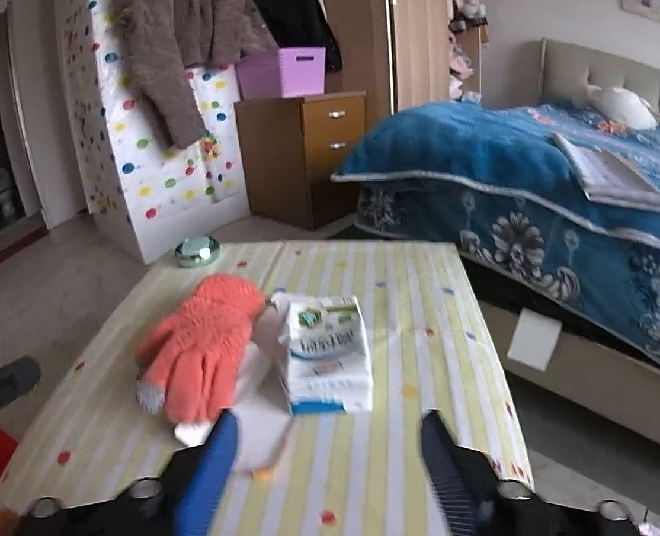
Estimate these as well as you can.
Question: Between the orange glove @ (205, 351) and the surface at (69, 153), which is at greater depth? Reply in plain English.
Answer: The surface at (69, 153) is deeper.

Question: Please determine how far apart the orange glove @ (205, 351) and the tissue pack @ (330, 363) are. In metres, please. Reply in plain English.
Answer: ~0.10 m

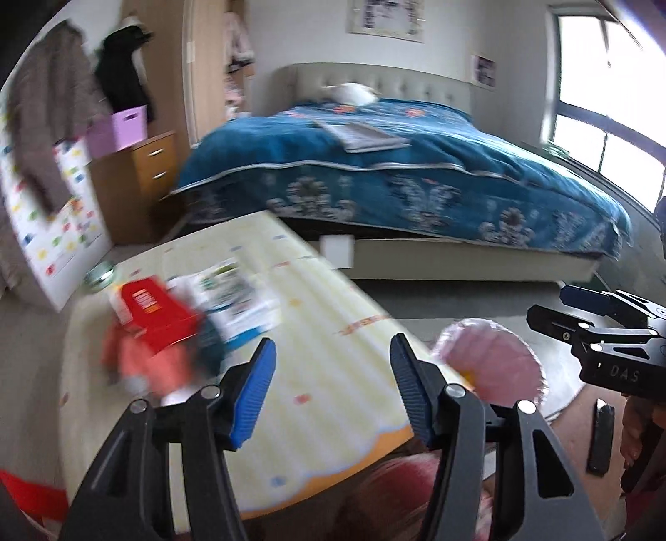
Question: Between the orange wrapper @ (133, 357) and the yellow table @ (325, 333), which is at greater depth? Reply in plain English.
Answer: The yellow table is deeper.

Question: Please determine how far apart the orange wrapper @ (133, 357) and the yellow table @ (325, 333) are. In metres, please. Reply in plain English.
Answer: ~0.20 m

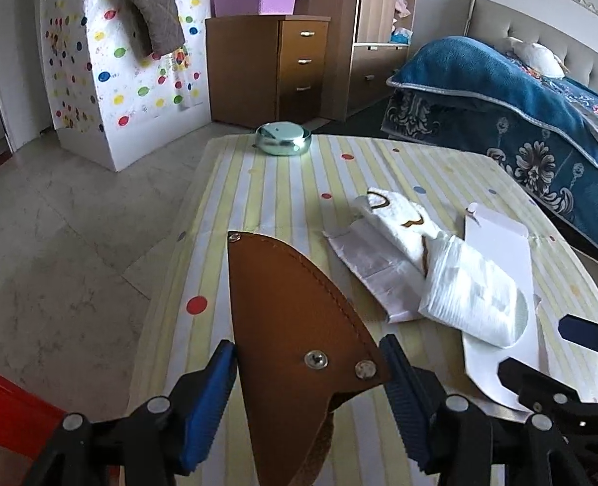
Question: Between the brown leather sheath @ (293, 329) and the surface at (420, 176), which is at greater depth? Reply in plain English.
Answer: The surface at (420, 176) is deeper.

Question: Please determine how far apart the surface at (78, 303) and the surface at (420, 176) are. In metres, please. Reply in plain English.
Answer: ~0.86 m

